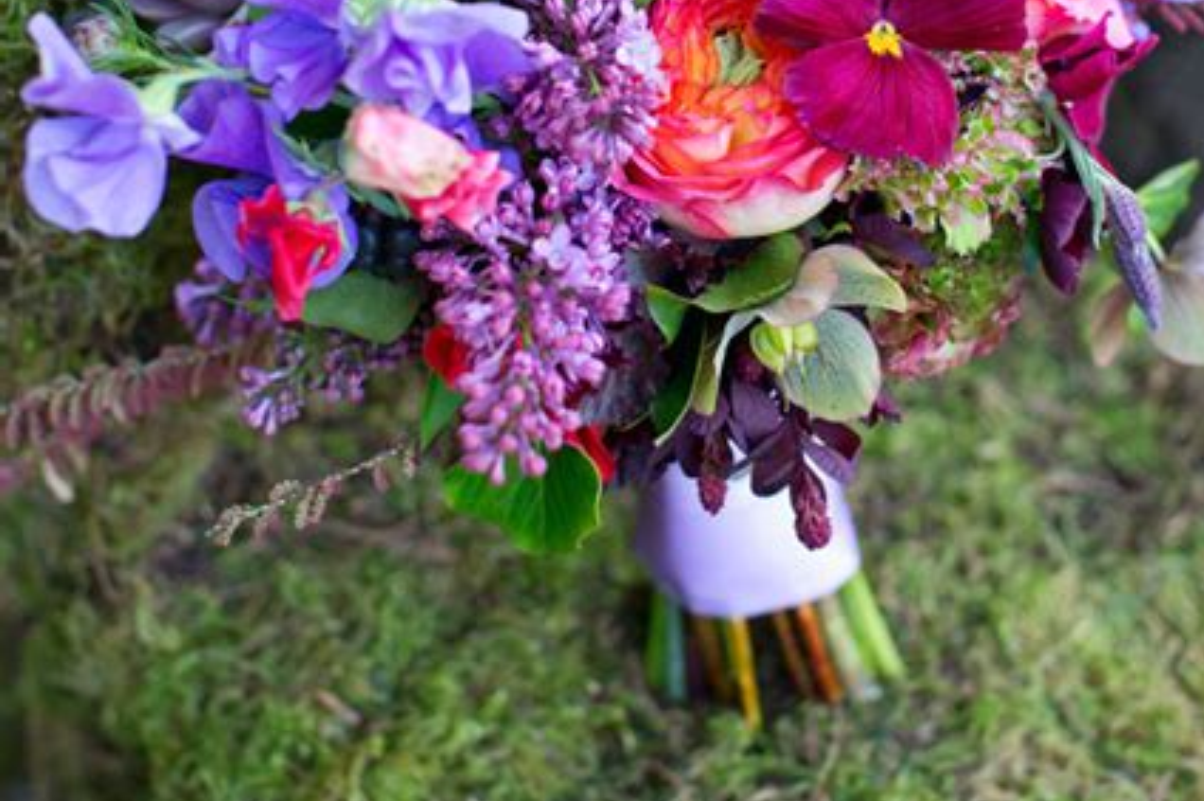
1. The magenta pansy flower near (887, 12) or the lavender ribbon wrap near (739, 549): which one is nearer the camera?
the magenta pansy flower
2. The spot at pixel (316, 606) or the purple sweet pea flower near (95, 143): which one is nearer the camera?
the purple sweet pea flower near (95, 143)
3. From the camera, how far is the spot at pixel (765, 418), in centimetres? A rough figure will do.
roughly 65 centimetres
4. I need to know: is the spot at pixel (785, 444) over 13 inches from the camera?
yes
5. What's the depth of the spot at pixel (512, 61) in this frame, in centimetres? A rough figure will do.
roughly 62 centimetres
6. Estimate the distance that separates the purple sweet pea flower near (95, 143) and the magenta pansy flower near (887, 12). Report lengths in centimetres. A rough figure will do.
roughly 18 centimetres
